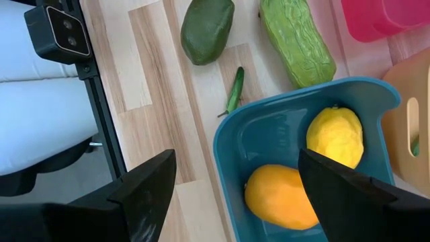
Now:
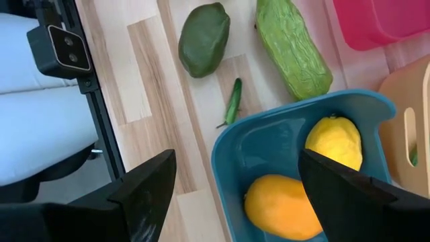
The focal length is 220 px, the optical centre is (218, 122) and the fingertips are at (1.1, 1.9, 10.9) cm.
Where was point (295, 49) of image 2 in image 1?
[299, 37]
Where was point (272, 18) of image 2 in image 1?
[277, 5]
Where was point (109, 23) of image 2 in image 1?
[110, 8]
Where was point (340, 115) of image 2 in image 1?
[343, 105]
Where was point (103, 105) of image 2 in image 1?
[102, 92]
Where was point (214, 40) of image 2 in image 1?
[218, 26]
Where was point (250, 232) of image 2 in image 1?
[250, 222]
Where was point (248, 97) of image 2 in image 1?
[250, 87]
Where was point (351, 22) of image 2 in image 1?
[357, 12]
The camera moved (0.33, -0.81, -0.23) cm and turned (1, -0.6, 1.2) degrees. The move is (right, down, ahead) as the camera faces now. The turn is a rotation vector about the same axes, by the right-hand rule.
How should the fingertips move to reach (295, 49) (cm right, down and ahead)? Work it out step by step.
In image 1: (299, 37)
Lens distortion: small
Corrected for the turn = (299, 37) rotated by (-1, 0.6, -1.2) degrees = (299, 39)
Parallax in y = 39 - 49 = -10 px
Pixels from centre = 39 - 122 = -83 px
Depth = (focal length × move down - pixels from centre × move ahead) / parallax = (220 × (-0.81) - (-83) × (-0.23)) / (-10) = (-178.2 - 19.09) / (-10) = -197.29 / (-10) = 19.7 cm
Right of the camera = (x - centre x) × depth / focal length = (295 - 218) × 19.7 / 220 = 6.9 cm
Down from the camera = (y - centre y) × depth / focal length = (49 - 122) × 19.7 / 220 = -6.5 cm
Offset = (right, down, depth) - fingertips = (6.9, -6.5, 19.7) - (1.1, 1.9, 10.9) = (5.8, -8.4, 8.8) cm
Is that point where the fingertips would close? no
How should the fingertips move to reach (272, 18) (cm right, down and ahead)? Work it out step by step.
In image 1: (277, 5)
Lens distortion: small
Corrected for the turn = (277, 5) rotated by (-1, 0.6, -1.2) degrees = (277, 8)
Parallax in y = 8 - 18 = -10 px
Pixels from centre = 8 - 122 = -114 px
Depth = (focal length × move down - pixels from centre × move ahead) / parallax = (220 × (-0.81) - (-114) × (-0.23)) / (-10) = (-178.2 - 26.22) / (-10) = -204.42 / (-10) = 20.4 cm
Right of the camera ≈ 5.1 cm
Down from the camera ≈ -9.8 cm
Offset = (right, down, depth) - fingertips = (5.1, -9.8, 20.4) - (1.1, 1.9, 10.9) = (4.0, -11.7, 9.5) cm
Is that point where the fingertips would close? no
